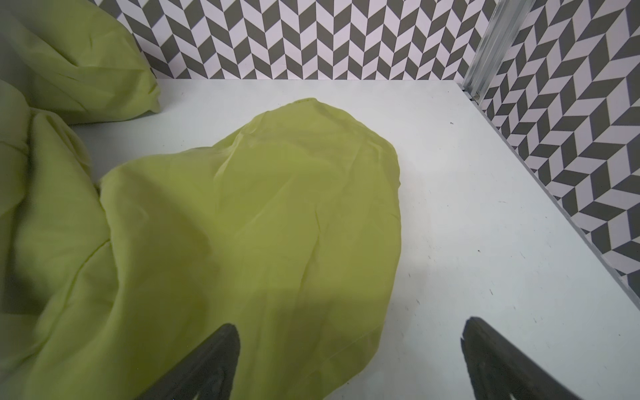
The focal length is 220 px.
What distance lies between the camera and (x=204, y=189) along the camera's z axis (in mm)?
169

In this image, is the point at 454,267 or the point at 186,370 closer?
the point at 186,370

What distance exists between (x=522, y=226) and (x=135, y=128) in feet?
1.573

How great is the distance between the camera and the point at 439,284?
0.189 meters

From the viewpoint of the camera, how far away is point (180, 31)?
0.345 metres

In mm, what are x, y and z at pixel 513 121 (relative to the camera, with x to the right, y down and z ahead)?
(298, -135, 374)

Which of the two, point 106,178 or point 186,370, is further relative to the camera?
point 106,178

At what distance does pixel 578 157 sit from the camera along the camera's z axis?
0.927 feet

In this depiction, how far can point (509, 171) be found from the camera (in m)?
0.291

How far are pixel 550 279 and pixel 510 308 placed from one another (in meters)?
0.052

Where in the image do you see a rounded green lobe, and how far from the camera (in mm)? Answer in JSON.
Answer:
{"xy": [294, 207], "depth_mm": 173}

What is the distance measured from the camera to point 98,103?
0.933 ft

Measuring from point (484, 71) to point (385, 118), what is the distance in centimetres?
22.6

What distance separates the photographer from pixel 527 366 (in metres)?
0.061

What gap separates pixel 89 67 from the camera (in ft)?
0.862

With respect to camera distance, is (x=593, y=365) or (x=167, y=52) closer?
(x=593, y=365)

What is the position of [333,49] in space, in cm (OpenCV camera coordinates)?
(-0.2, -25.2, 38.0)

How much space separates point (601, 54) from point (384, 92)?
0.258m
